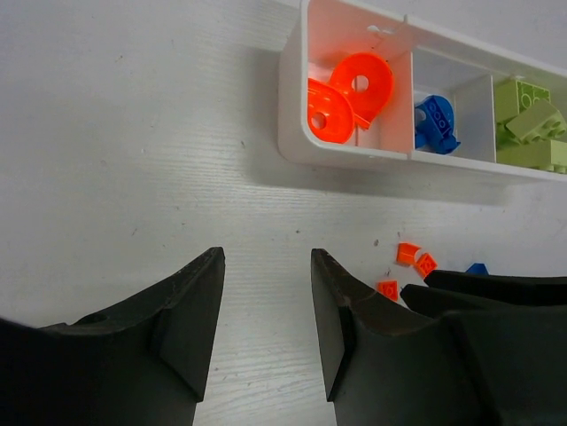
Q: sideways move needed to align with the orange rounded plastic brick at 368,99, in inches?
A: 2.8 in right, approximately.
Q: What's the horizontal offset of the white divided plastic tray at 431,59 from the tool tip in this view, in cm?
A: 12.0 cm right, more or less.
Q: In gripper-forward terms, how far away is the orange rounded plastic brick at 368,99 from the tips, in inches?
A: 6.2 in forward.
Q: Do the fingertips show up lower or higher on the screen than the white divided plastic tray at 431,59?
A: In the picture, the fingertips appear lower than the white divided plastic tray at 431,59.
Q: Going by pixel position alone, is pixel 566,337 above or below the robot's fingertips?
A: Pixel 566,337 appears below the robot's fingertips in the picture.
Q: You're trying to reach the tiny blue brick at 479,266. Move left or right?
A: From what I can see, right.
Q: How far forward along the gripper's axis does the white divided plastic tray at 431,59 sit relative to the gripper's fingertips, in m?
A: Something like 0.181 m.
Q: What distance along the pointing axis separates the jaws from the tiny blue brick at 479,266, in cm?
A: About 8.2 cm along the axis.
